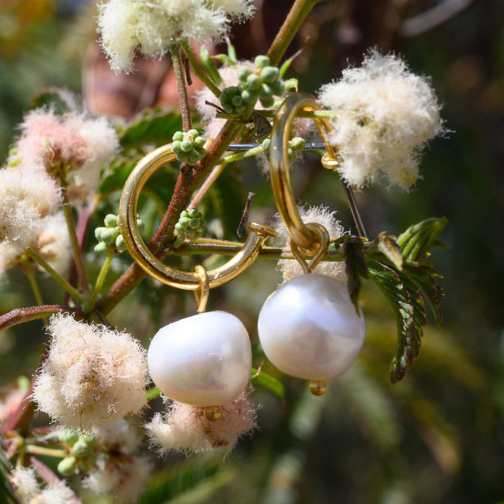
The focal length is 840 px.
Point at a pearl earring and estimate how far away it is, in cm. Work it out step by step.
Pixel: (312, 298)
Opposite edges: (293, 95), (318, 393)
Span in the image = √((318 - 293)² + (393 - 95)²) = 299 px
Physical span ≈ 2.8 cm
Distance = focal length × physical span / span in the image = 840 × 2.8 / 299 = 7.9 cm
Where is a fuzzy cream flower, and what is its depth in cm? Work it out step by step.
Pixel: (381, 120)
Opposite edges: (375, 49), (384, 178)
Span in the image = √((384 - 375)² + (178 - 49)²) = 129 px
Physical span ≈ 1.2 cm
Distance = focal length × physical span / span in the image = 840 × 1.2 / 129 = 7.8 cm
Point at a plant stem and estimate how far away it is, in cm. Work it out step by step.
Pixel: (75, 245)
Opposite edges: (64, 196), (86, 291)
Span in the image = √((86 - 64)² + (291 - 196)²) = 98 px
Physical span ≈ 1.1 cm
Distance = focal length × physical span / span in the image = 840 × 1.1 / 98 = 9.4 cm
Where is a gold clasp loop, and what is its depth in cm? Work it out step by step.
Pixel: (152, 260)
Opposite edges: (122, 193), (235, 276)
Span in the image = √((235 - 122)² + (276 - 193)²) = 140 px
Physical span ≈ 1.5 cm
Distance = focal length × physical span / span in the image = 840 × 1.5 / 140 = 9.0 cm
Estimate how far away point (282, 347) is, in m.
0.080
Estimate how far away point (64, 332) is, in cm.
8.4
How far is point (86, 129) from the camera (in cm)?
10.8
